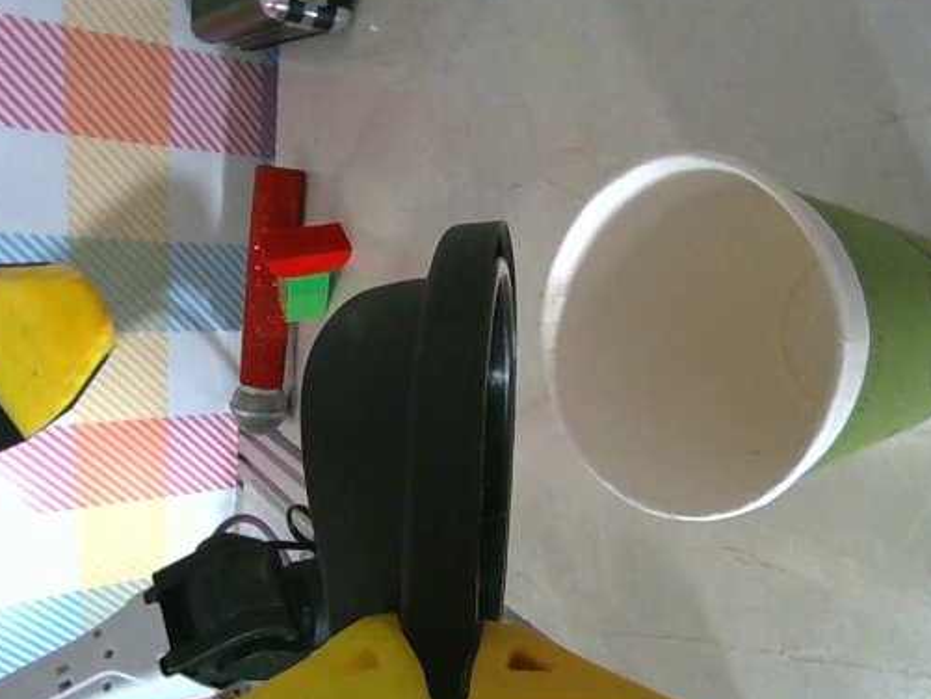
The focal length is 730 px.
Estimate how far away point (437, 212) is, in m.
0.447
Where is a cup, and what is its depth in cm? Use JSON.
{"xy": [747, 329], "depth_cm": 24.3}
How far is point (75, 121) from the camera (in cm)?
63.0
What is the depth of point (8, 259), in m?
0.625
